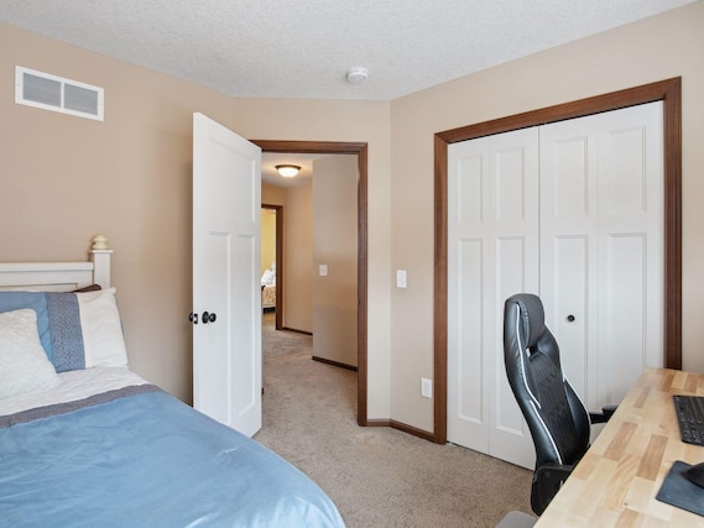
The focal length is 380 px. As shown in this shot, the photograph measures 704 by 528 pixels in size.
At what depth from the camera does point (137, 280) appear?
7.98 feet

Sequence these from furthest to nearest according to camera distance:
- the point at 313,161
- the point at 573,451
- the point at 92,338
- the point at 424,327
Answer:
the point at 313,161 → the point at 424,327 → the point at 92,338 → the point at 573,451

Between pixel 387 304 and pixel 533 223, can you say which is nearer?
pixel 533 223

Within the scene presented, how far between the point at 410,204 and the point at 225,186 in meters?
1.26

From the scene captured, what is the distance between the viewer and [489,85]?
236 centimetres

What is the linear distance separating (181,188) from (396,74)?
1.63m

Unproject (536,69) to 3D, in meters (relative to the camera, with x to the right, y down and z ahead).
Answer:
(1.07, -1.13, 2.18)

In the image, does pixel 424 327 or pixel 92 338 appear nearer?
pixel 92 338

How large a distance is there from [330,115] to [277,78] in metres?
0.47

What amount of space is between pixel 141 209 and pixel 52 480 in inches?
73.7

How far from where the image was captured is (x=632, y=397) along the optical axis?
1330 mm

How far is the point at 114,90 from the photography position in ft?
7.65

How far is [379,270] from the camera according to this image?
2.86 meters

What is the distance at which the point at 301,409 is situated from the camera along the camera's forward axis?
318 cm

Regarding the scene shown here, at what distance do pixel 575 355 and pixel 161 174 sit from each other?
2.78 m

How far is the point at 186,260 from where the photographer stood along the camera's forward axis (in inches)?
105

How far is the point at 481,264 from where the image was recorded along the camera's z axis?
2.42 metres

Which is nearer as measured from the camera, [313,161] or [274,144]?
[274,144]

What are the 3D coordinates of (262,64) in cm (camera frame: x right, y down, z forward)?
(-55, -123, 235)

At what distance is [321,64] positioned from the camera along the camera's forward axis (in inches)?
91.8

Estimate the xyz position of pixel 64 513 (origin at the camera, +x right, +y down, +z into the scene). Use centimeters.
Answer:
(-59, 51, 79)

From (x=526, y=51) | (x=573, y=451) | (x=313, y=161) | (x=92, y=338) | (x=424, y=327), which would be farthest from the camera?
(x=313, y=161)

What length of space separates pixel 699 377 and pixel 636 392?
1.43ft
